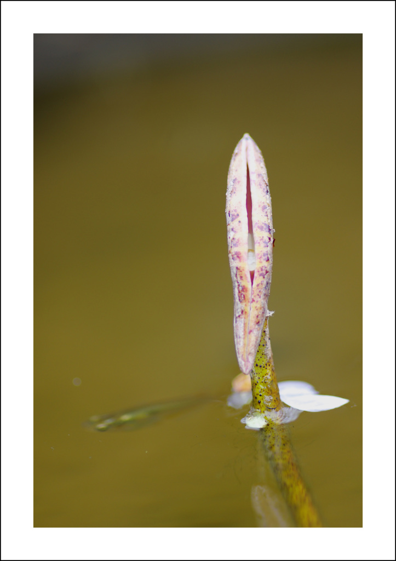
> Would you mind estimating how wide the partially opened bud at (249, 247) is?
roughly 9 millimetres
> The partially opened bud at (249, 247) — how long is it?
roughly 48 millimetres
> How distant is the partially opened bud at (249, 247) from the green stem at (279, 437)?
roughly 44 millimetres
